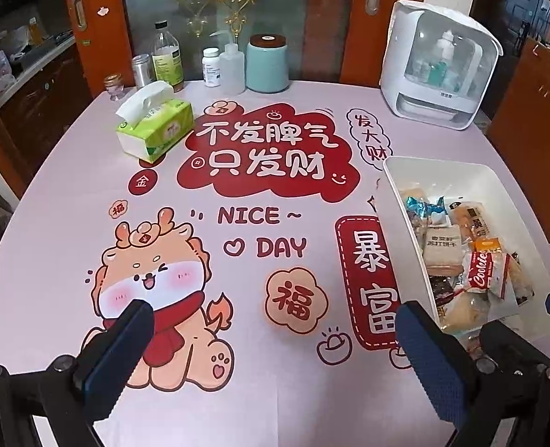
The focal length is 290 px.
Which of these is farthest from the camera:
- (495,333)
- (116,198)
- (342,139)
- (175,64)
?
(175,64)

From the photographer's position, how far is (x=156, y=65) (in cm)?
58.5

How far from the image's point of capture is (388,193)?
0.385 metres

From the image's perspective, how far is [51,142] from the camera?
119.3 centimetres

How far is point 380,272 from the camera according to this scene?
1.252 ft

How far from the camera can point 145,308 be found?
0.332ft

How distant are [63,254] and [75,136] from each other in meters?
0.357

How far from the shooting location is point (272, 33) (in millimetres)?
646

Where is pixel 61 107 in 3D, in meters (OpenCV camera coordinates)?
(-1.259, -0.685, 1.247)

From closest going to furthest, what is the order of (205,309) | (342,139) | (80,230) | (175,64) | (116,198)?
(205,309) < (80,230) < (116,198) < (342,139) < (175,64)

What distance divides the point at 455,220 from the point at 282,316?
1.038 feet

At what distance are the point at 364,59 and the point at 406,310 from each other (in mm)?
780

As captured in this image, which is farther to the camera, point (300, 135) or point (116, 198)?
point (300, 135)

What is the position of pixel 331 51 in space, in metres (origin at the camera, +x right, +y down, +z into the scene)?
(0.158, -0.476, 0.683)

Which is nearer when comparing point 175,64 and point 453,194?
point 453,194

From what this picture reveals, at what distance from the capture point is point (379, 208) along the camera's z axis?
0.430 m

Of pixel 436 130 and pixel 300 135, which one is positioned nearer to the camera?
pixel 300 135

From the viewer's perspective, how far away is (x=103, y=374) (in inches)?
2.64

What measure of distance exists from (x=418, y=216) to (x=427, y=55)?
0.416 metres

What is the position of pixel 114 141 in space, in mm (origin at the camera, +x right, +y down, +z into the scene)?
(-351, -180, 540)

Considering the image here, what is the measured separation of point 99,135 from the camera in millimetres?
555

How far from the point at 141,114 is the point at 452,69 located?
2.273ft

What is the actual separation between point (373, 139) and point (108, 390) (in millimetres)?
609
